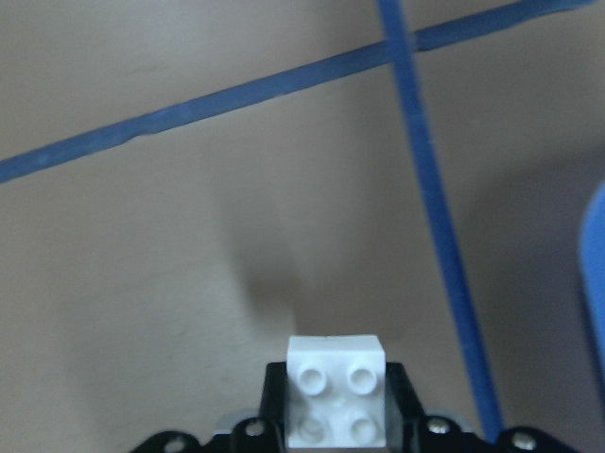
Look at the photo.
**The point at (223, 115) — depth, in cm? Number only.**
21.2

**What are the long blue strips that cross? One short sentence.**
They look like strips of blue tape stuck on the surface.

**Find the depth of the white block at (337, 387). (in cm) Number only.**
14.5

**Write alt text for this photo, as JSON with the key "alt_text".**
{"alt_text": "View from a gripper camera looking down at a pale surface marked with crossing blue lines, with a black gripper at the bottom edge."}

**Estimate depth: the point at (278, 154). (in cm) Number only.**
21.1

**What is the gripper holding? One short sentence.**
The gripper is holding a white toy brick with round studs.

